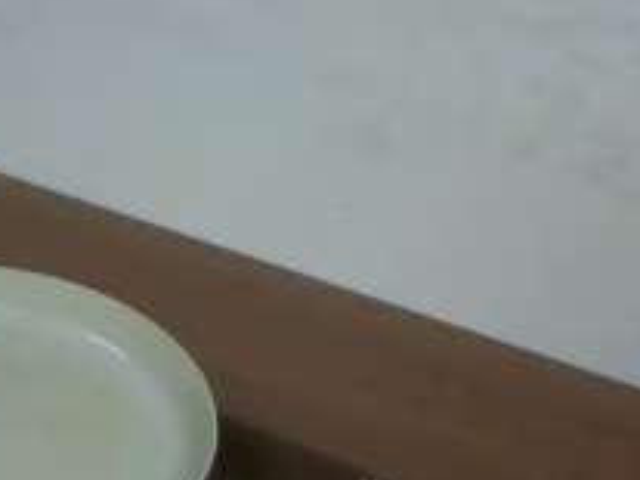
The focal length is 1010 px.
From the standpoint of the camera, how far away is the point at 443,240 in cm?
63.3

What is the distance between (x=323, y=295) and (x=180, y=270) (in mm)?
91

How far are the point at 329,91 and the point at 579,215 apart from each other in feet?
0.550

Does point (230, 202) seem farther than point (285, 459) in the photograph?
Yes

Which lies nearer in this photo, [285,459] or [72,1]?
[285,459]

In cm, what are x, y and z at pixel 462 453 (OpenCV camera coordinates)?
(7.1, 10.7, 49.7)

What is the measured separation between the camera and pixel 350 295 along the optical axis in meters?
0.642

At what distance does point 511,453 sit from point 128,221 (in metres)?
0.293

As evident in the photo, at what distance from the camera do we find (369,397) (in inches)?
20.71

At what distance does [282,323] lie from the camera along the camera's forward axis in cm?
57.8

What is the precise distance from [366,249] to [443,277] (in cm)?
5.2

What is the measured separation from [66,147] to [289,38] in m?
0.166

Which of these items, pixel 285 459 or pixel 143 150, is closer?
pixel 285 459

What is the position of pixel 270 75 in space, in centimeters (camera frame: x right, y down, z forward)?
(-3.0, -9.8, 62.4)

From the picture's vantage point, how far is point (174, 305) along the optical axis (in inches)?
22.11

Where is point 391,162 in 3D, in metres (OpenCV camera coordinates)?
(0.043, -0.046, 0.625)

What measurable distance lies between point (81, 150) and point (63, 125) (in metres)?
0.019

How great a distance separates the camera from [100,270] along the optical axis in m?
0.579

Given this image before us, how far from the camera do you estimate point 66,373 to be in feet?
1.440

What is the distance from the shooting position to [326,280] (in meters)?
0.653

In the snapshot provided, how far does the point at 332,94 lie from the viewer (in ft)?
2.034
